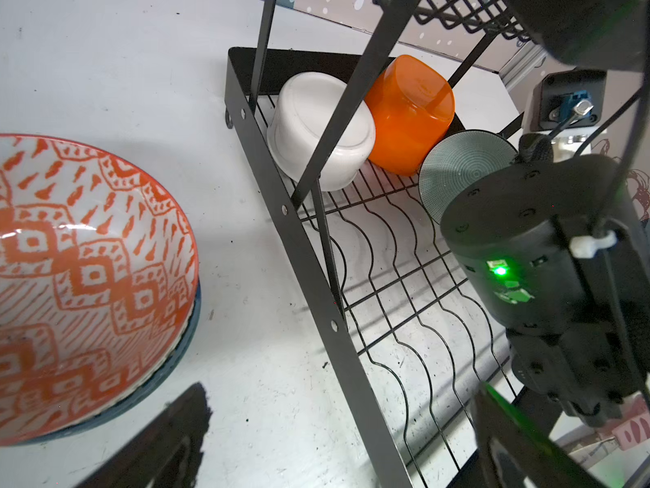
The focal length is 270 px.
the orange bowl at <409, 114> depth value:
10.9 in.
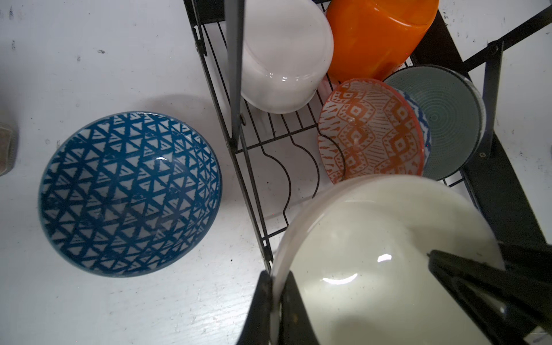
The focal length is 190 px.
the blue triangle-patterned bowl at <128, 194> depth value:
7.2 in.
